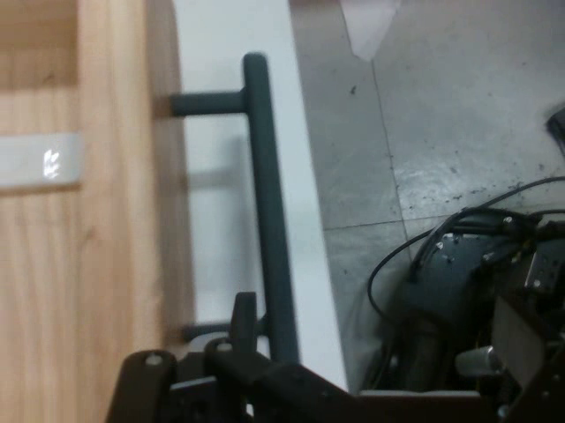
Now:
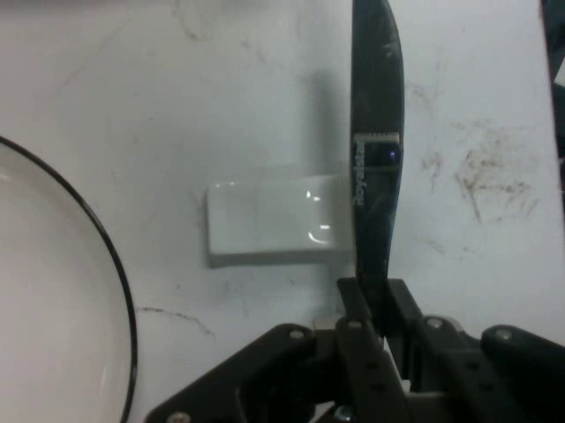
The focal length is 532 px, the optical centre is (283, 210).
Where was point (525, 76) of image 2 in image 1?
out of view
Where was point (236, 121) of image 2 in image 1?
out of view
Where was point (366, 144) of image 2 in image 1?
out of view
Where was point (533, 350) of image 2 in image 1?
on the gripper
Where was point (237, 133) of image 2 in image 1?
out of view
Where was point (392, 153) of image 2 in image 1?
out of view
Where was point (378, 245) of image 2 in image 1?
out of view
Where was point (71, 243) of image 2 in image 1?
out of view
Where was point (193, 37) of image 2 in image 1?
out of view
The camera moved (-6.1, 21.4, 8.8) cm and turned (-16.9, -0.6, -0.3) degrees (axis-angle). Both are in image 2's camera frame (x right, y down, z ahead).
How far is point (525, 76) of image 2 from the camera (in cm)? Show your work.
In image 1: out of view, so can't triangulate
Estimated depth ≈ 22.3 cm
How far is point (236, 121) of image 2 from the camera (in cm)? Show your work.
In image 1: out of view, so can't triangulate
Estimated depth ≈ 22.4 cm
